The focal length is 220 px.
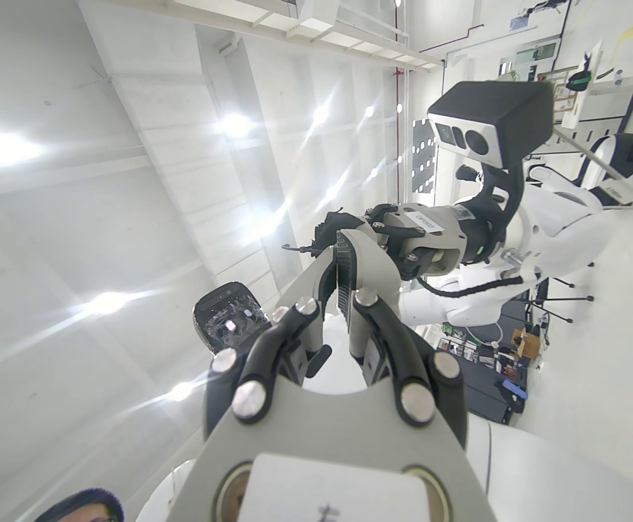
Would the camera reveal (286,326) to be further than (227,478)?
Yes

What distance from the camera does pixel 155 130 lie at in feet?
6.816

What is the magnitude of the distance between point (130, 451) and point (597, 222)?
429.7cm

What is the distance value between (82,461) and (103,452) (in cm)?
16.5

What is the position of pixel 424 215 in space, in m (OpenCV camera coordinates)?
(0.084, -0.027, 0.208)

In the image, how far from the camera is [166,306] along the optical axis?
2697 millimetres

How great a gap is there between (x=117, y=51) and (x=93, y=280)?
1992mm

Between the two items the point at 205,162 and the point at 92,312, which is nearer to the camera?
the point at 92,312

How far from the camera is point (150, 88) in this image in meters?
1.980

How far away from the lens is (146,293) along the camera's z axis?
246.8cm

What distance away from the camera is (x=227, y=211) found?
2.869 meters

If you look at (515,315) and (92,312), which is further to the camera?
(515,315)

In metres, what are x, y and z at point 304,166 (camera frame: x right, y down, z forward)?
(-0.544, -1.382, 3.909)

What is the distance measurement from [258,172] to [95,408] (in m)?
3.230

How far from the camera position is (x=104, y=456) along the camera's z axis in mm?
2327

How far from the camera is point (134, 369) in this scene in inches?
99.20

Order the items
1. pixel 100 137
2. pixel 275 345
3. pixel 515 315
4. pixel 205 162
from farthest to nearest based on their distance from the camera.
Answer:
pixel 515 315 > pixel 205 162 > pixel 100 137 > pixel 275 345

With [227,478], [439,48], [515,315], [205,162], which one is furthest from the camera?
[439,48]

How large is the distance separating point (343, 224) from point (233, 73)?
3.635m

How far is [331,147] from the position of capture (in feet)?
14.201

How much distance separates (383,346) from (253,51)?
3.816 m

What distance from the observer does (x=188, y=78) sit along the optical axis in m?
2.236

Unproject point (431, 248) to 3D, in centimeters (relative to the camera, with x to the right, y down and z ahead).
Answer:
(8.1, 0.4, 18.7)
